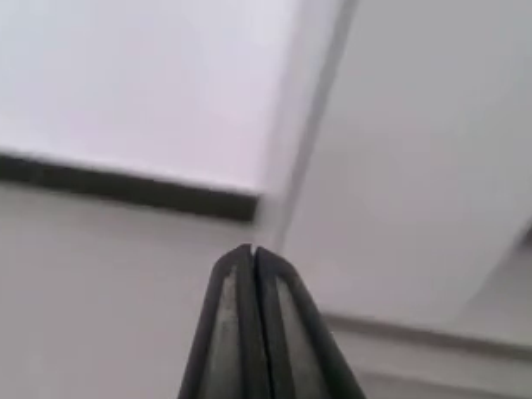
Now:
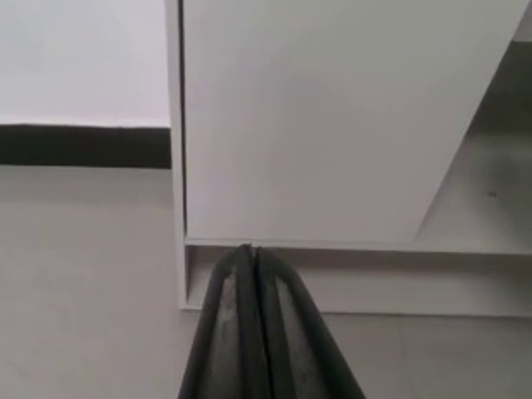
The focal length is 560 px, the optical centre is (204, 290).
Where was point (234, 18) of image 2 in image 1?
[351, 151]
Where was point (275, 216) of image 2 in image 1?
[343, 291]
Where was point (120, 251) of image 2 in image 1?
[194, 291]
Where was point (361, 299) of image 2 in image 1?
[396, 364]
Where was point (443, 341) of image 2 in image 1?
out of view
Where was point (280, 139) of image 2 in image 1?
[363, 237]
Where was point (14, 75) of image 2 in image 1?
[129, 130]
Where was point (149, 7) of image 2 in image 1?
[257, 96]
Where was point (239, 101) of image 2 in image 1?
[338, 206]
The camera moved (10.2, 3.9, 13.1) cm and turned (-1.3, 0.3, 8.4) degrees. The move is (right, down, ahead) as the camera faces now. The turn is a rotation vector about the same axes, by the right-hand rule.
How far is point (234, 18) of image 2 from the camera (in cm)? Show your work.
Same point in image 1: (351, 151)
Lens distortion: small
Corrected for the turn = (351, 151) rotated by (1.3, -0.3, -8.4) degrees = (326, 118)
Disparity in y = 118 - 18 = 100 px
Pixels from centre = 118 - 290 = -172 px
Depth = (focal length * move down - pixels from centre * move ahead) / disparity = (560 * 3.9 - (-172) * 13.1) / 100 = (2184 - (-2253.2)) / 100 = 4437.2 / 100 = 44.4 cm
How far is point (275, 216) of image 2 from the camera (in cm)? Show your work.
Same point in image 1: (343, 291)
Lens distortion: small
Corrected for the turn = (343, 291) rotated by (1.3, -0.3, -8.4) degrees = (338, 258)
Disparity in x = 338 - 275 = 63 px
Pixels from centre = 338 - 204 = 134 px
Depth = (focal length * move right - pixels from centre * move ahead) / disparity = (560 * 10.2 - 134 * 13.1) / 63 = (5712 - 1755.4) / 63 = 3956.6 / 63 = 62.8 cm
